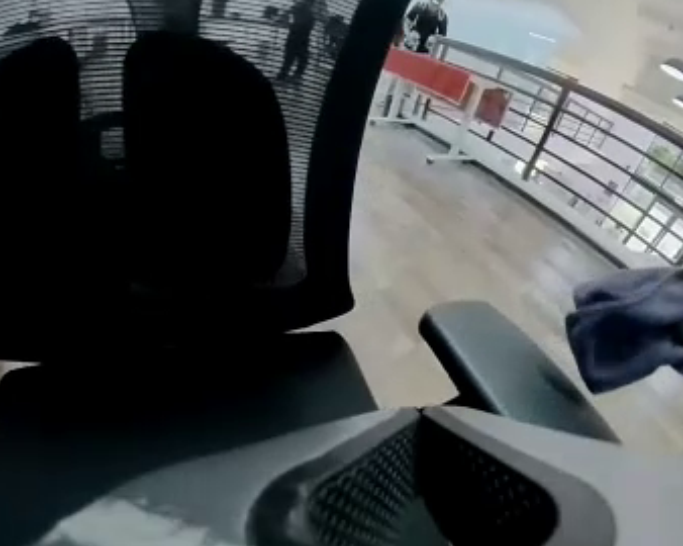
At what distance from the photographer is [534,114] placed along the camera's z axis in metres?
1.978

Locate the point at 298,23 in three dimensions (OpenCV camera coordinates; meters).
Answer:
(-0.045, -0.201, 0.209)

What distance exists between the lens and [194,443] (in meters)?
0.302

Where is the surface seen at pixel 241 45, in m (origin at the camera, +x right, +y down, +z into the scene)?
(-0.086, -0.175, 0.208)

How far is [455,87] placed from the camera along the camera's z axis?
1.824 meters

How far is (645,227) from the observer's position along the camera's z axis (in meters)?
1.588

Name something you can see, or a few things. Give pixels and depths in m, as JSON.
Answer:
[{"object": "dark blue knitted cloth", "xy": [651, 324], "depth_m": 0.141}, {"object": "black office chair", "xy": [158, 231], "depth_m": 0.264}, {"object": "railing", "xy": [603, 162], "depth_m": 1.754}]

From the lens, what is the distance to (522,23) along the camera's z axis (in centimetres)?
286.3

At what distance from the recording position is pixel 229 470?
7.2cm

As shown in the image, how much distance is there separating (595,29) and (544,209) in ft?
10.812

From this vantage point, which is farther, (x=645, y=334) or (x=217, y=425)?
(x=217, y=425)

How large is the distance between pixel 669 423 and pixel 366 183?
2.040 m

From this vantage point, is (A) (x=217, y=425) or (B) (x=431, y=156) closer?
(A) (x=217, y=425)

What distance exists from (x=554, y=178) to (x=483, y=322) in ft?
8.321

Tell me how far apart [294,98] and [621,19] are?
17.266ft

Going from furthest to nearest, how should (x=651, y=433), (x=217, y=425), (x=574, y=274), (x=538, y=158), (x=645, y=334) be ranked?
1. (x=538, y=158)
2. (x=574, y=274)
3. (x=651, y=433)
4. (x=217, y=425)
5. (x=645, y=334)

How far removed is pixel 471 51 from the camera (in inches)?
88.50

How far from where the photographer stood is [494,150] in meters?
2.446
